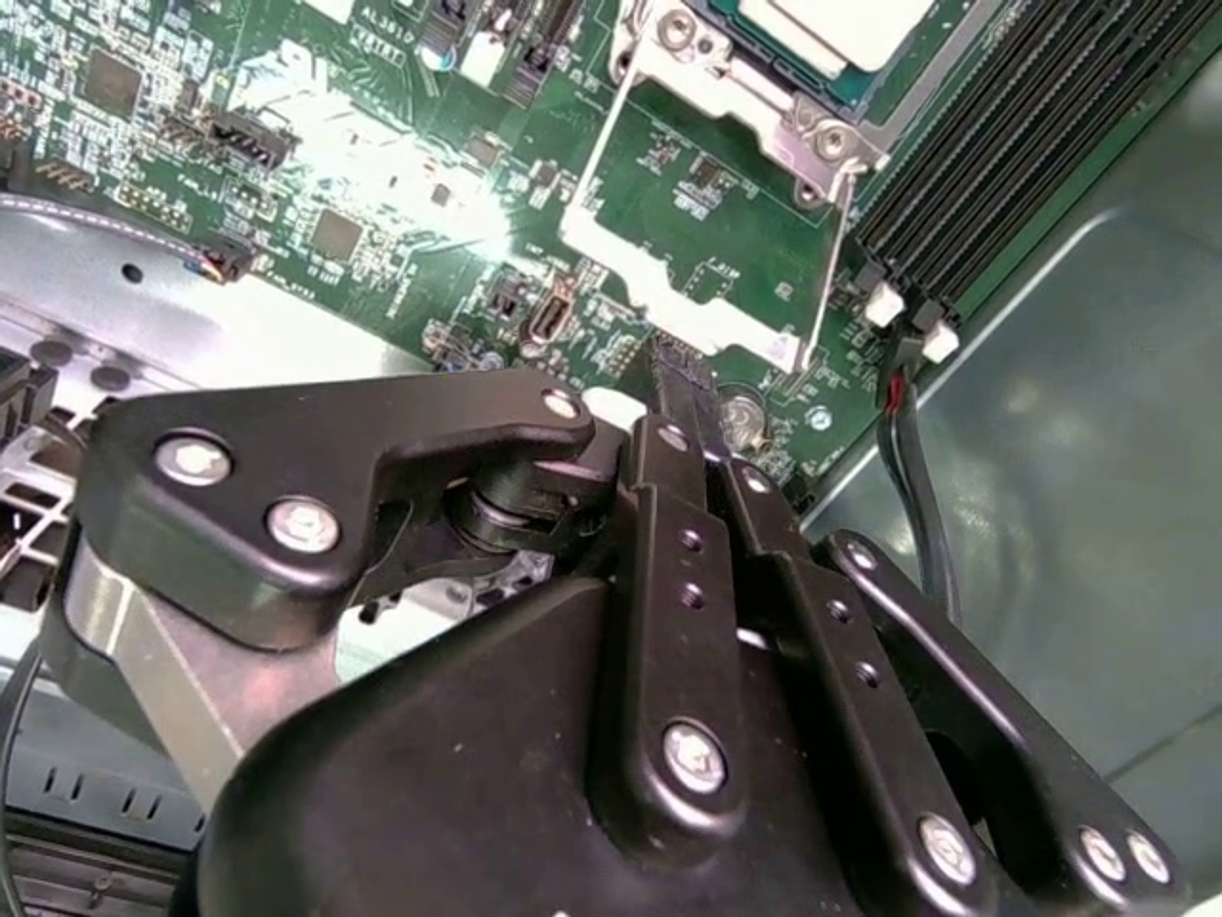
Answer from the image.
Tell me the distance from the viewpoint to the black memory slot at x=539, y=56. ~16.8 cm
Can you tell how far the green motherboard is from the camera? ~19.4 cm
